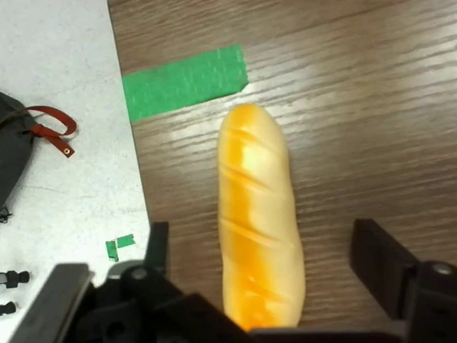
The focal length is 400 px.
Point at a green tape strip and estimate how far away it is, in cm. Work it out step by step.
Pixel: (164, 88)
Edge pixels: (126, 98), (245, 65)
Size in pixels = √((245 - 126)² + (98 - 65)²) = 123 px
Actual size ≈ 6.0 cm
Distance = focal length × actual size / size in pixels = 400 × 6.0 / 123 = 19.5 cm
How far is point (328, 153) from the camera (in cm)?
18.1
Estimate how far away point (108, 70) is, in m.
0.934
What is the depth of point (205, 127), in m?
0.190
